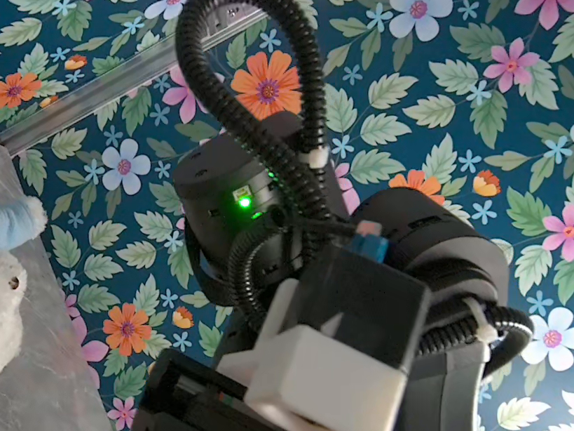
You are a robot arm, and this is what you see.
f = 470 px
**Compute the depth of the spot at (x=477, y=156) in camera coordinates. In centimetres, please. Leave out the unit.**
83.6

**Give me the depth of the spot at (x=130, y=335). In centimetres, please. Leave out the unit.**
79.8

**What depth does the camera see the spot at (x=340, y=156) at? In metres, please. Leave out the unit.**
0.829

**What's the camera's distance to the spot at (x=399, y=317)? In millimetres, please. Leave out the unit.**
122

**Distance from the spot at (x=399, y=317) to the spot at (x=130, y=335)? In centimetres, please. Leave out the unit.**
76.4

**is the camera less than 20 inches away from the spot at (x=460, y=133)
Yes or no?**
No

